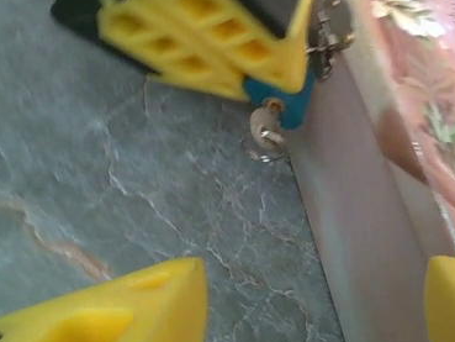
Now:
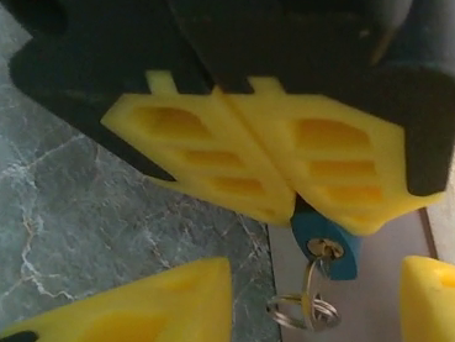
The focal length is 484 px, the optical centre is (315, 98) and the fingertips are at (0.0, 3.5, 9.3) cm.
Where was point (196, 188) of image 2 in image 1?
[177, 77]
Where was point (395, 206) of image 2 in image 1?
[285, 55]
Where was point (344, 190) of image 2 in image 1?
[247, 49]
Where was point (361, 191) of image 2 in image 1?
[255, 47]
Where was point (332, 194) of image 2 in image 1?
[245, 56]
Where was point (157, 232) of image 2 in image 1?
[196, 153]
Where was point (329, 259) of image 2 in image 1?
[278, 112]
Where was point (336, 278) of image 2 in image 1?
[287, 126]
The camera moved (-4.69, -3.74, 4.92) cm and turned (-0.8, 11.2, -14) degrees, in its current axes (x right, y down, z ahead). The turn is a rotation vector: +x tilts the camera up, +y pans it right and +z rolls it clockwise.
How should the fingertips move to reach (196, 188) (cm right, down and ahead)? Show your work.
In image 1: (177, 77)
Lens distortion: small
Corrected for the turn = (177, 77) rotated by (0.8, -11.2, 14) degrees = (79, 21)
Parallax in y = 21 - 188 = -167 px
Pixels from centre = 21 - 98 = -77 px
Depth = (focal length * move down - pixels from centre * move ahead) / parallax = (484 * (-3.74) - (-77) * 4.92) / (-167) = (-1810.16 - (-378.84)) / (-167) = -1431.32 / (-167) = 8.6 cm
Right of the camera = (x - centre x) * depth / focal length = (196 - 315) * 8.6 / 484 = -2.1 cm
Down from the camera = (y - centre y) * depth / focal length = (188 - 98) * 8.6 / 484 = 1.6 cm
From the fingertips = (right, down, depth) - fingertips = (-2.1, 1.6, 8.6) - (0.0, 3.5, 9.3) = (-2.1, -1.9, -0.7) cm
Is that point where the fingertips would close? no
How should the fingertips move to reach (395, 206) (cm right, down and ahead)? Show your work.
In image 1: (285, 55)
Lens distortion: small
Corrected for the turn = (285, 55) rotated by (0.8, -11.2, 14) degrees = (201, 29)
Parallax in x = 201 - 395 = -194 px
Pixels from centre = 201 - 315 = -114 px
Depth = (focal length * move right - pixels from centre * move ahead) / parallax = (484 * (-4.69) - (-114) * 4.92) / (-194) = (-2269.96 - (-560.88)) / (-194) = -1709.08 / (-194) = 8.8 cm
Right of the camera = (x - centre x) * depth / focal length = (395 - 315) * 8.8 / 484 = 1.5 cm
Down from the camera = (y - centre y) * depth / focal length = (206 - 98) * 8.8 / 484 = 2.0 cm
From the fingertips = (right, down, depth) - fingertips = (1.5, 2.0, 8.8) - (0.0, 3.5, 9.3) = (1.5, -1.5, -0.5) cm
Is that point where the fingertips would close? maybe
